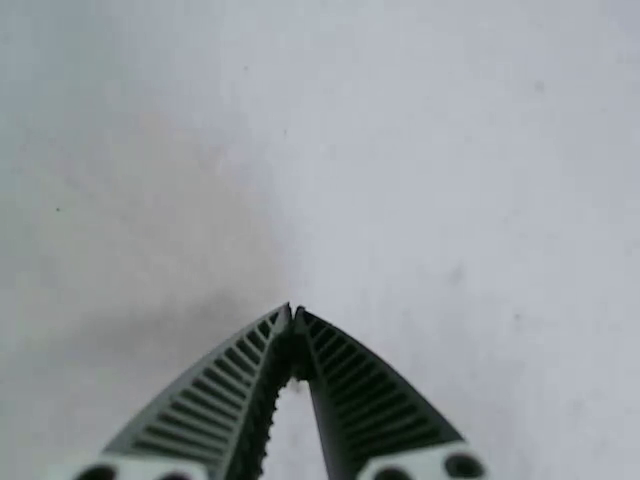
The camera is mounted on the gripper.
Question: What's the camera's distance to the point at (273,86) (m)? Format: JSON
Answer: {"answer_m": 0.138}

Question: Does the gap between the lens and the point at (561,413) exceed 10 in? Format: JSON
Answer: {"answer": false}

